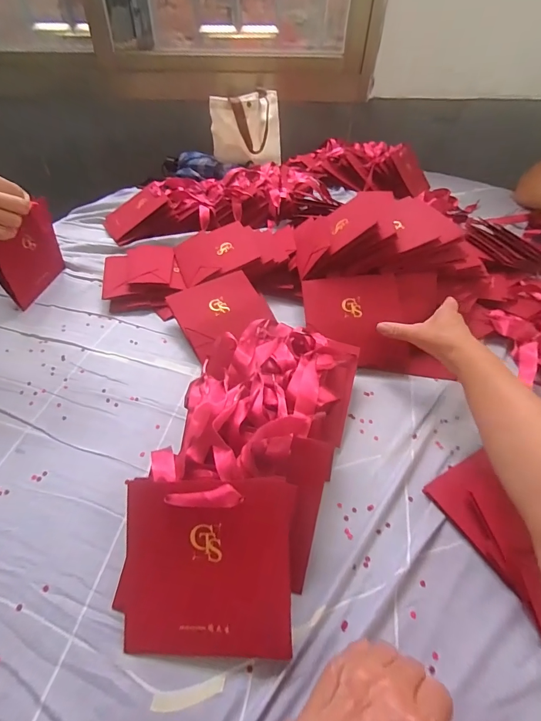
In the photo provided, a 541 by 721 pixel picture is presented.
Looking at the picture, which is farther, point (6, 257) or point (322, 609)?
point (6, 257)

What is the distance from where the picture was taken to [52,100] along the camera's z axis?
1.16m

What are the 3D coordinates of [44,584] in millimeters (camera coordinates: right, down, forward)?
(-212, 210, 333)

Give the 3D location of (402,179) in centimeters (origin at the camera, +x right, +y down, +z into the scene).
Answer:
(35.5, -48.9, 98.2)

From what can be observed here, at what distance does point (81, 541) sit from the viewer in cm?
35.5

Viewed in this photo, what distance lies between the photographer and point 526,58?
1027mm

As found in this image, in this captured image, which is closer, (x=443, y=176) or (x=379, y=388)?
(x=379, y=388)

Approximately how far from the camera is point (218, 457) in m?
0.33

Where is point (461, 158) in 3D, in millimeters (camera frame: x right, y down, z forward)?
(626, -666, 1201)

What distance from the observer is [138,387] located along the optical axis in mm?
495

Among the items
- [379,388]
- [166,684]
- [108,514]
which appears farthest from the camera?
[379,388]

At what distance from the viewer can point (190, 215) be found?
78.0cm

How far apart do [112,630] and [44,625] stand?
0.192 ft

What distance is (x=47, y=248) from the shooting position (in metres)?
0.63

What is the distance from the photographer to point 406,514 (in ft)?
1.29

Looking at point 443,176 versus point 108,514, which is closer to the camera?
point 108,514

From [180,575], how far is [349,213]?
22.03 inches

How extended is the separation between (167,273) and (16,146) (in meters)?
1.06

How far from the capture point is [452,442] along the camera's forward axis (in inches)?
17.93

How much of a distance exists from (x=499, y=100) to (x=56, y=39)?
61.54 inches

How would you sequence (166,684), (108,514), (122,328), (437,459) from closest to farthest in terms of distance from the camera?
(166,684), (108,514), (437,459), (122,328)

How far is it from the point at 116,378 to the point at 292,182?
654mm

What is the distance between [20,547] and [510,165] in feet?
4.94
